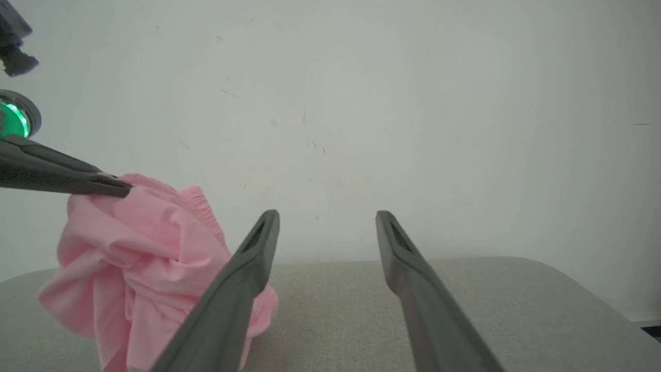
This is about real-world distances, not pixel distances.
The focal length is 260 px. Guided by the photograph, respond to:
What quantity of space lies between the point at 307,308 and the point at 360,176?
0.270 metres

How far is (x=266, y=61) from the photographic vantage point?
0.458 m

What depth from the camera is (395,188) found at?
1.722 ft

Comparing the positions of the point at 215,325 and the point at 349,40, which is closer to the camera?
the point at 215,325

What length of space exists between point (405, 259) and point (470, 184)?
0.510 meters

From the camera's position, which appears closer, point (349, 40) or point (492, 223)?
point (349, 40)

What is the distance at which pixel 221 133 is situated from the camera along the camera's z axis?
50.5 centimetres

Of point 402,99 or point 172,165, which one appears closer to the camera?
point 402,99

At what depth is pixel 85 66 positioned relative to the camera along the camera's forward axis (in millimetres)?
479

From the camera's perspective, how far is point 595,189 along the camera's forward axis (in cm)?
51.3

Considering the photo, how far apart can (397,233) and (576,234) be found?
69.6 cm

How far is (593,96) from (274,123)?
602mm

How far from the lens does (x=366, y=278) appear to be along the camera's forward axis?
15.69 inches

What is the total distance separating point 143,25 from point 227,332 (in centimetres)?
59.9

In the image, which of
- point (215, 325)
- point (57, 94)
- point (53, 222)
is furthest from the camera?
point (53, 222)

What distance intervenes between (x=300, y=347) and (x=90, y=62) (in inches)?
24.93

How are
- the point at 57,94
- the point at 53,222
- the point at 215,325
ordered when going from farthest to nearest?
the point at 53,222 > the point at 57,94 > the point at 215,325

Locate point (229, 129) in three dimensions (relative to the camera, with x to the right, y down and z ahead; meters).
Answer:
(-0.196, -0.108, 0.502)

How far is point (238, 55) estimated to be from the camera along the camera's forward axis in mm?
458

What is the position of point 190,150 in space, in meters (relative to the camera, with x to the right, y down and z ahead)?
(-0.284, -0.071, 0.521)

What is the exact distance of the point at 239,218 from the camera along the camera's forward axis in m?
0.570

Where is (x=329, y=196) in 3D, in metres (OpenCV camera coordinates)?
(-0.001, 0.023, 0.538)

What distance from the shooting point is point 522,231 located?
54.6 cm
